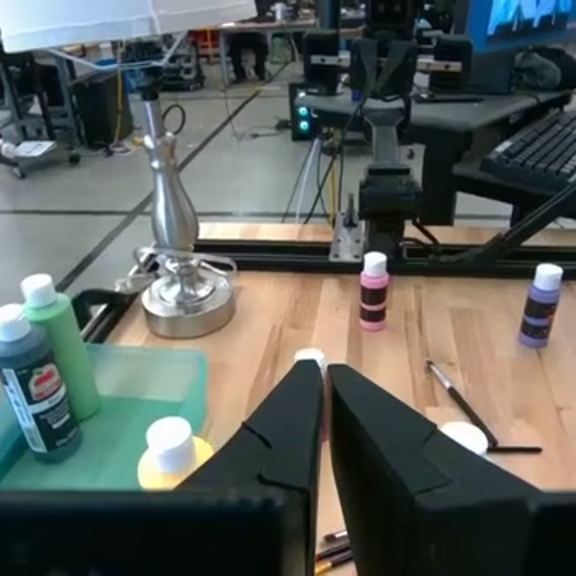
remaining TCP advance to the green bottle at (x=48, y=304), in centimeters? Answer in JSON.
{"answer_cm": 28.0}
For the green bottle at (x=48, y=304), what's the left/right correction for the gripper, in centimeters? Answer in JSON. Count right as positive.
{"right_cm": -18.8}
